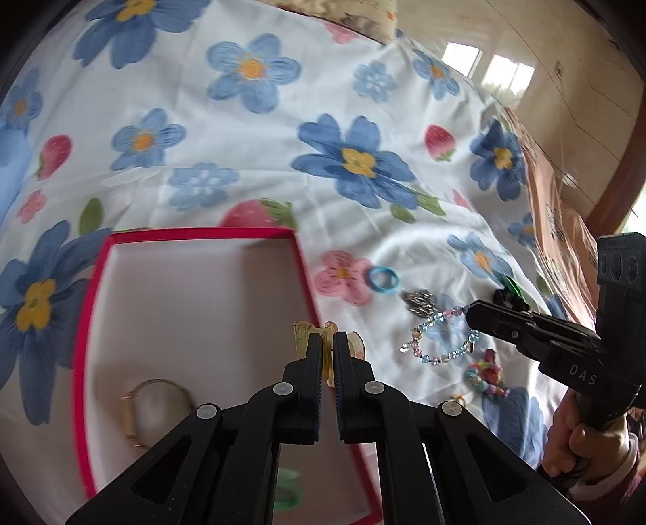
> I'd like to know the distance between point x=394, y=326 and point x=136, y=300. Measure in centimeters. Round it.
29 centimetres
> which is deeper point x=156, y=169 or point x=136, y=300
point x=156, y=169
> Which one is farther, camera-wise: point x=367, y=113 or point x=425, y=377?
point x=367, y=113
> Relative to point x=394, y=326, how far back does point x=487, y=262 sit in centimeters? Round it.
16 centimetres
